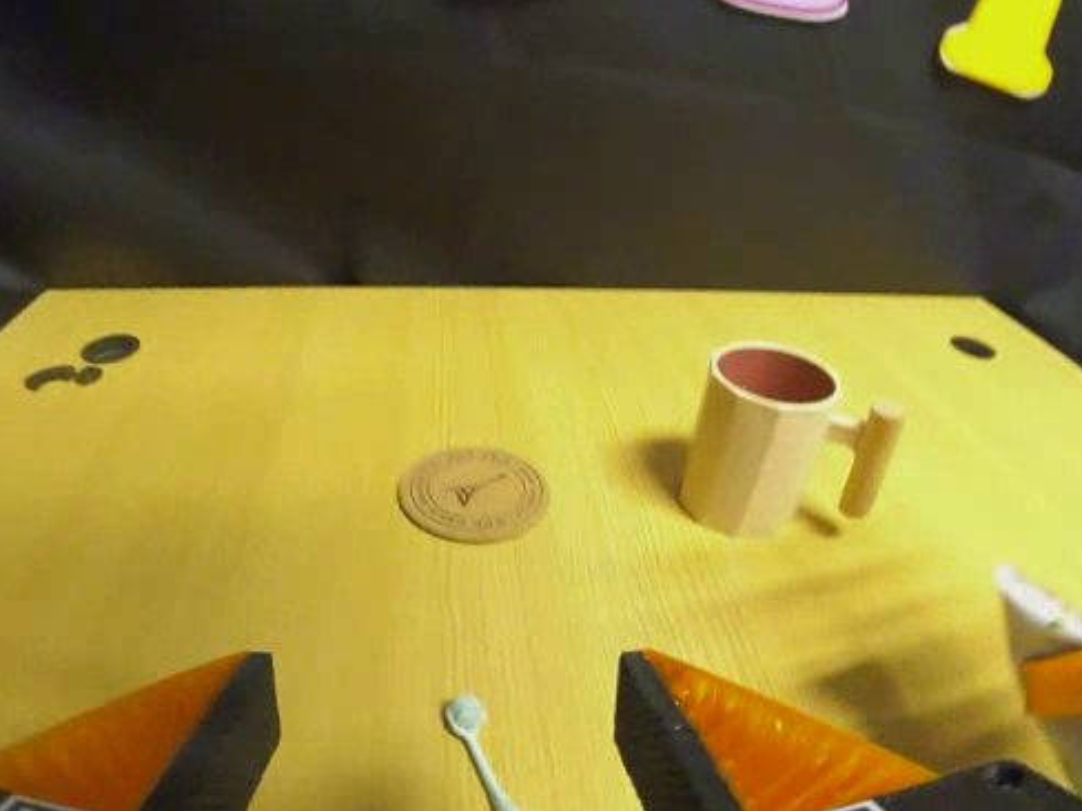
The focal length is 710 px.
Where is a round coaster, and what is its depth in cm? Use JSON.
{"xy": [473, 493], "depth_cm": 43.3}
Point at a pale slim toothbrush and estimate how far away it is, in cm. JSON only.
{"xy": [464, 714], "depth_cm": 27.8}
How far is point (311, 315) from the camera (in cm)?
65.8
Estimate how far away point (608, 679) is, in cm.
30.2
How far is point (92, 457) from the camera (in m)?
0.45
